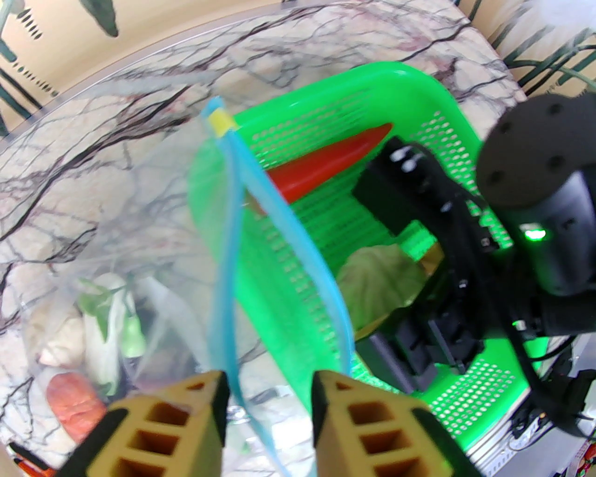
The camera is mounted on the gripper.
To shove the tomato at (74,406) toward the middle of the image, which side of it do you press on, right or left? Answer: left
If the gripper ignored the item closer to the image's top edge, which of the tomato at (74,406) or the napa cabbage at (377,281) would it pick? Answer: the tomato
Would sliding the pale bulb at (54,344) leftward in the image start closing the horizontal gap to the napa cabbage at (377,281)? Answer: no
For 'the gripper does not have the napa cabbage at (377,281) on its ___ side' to be accurate in the camera view, which word goes in the blank, right or left? Answer: left
